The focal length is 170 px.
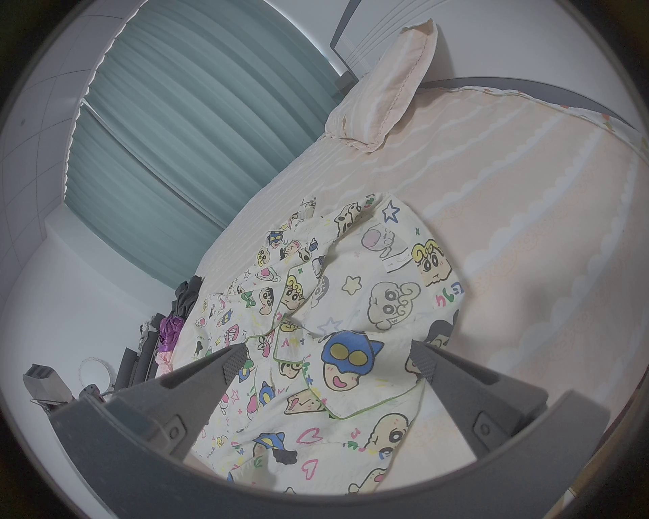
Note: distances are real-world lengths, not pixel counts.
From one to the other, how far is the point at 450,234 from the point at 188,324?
868mm

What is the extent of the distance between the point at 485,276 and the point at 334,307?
0.475 ft

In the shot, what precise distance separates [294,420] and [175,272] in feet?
8.834

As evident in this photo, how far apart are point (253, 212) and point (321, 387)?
943 mm

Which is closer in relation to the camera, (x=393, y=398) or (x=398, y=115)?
(x=393, y=398)

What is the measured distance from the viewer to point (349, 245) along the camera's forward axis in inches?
7.93

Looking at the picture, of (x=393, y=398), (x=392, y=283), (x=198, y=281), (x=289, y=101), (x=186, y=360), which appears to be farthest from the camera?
(x=289, y=101)

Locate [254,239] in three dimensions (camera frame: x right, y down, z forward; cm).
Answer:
(-23.0, -6.8, 55.4)

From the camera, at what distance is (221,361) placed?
6.6cm

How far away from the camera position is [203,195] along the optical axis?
142.6 cm

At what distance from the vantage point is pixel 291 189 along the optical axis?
0.612 meters

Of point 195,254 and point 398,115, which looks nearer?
point 398,115

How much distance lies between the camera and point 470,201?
0.146 meters

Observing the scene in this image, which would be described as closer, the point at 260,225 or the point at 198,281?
the point at 260,225

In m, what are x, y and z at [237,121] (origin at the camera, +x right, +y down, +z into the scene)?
(-0.699, -1.109, 1.089)

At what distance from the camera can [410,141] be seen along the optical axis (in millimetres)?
286

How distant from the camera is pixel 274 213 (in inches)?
22.33

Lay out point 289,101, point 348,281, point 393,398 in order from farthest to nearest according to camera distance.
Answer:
point 289,101 → point 348,281 → point 393,398

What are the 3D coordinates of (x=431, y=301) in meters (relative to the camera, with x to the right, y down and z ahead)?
(0.079, 0.031, 0.114)

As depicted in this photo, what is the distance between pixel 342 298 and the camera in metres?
0.185

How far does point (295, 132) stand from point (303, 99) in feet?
0.927

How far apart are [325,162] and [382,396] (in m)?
0.600

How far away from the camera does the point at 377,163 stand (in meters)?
0.312
